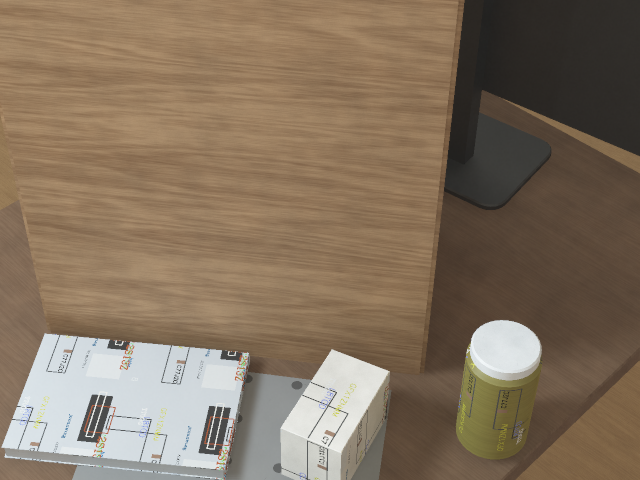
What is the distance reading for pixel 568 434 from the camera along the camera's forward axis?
2446 mm

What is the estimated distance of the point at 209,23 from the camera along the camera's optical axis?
41.92 inches

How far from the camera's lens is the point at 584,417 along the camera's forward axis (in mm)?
2478

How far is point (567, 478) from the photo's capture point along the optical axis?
2367mm

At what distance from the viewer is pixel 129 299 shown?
133.5 cm

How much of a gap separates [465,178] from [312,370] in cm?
38.7

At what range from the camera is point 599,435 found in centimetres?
244.5

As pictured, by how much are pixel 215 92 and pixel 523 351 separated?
1.310 feet

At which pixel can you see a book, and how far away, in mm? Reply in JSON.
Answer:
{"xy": [129, 406], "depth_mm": 1293}

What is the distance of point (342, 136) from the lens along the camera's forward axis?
113.2cm

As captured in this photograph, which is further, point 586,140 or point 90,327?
point 586,140

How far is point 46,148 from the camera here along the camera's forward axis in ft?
3.925

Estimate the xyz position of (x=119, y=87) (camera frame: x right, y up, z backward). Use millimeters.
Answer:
(-191, 145, -1129)

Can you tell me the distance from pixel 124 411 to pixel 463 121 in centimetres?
59.7

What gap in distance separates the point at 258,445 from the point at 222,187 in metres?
0.288

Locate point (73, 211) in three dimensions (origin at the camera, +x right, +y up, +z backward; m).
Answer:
(-0.261, 0.030, -1.252)

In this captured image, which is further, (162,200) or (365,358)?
(365,358)

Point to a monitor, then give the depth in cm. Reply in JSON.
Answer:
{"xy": [542, 75], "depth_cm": 147.7}

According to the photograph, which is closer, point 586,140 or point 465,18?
point 465,18
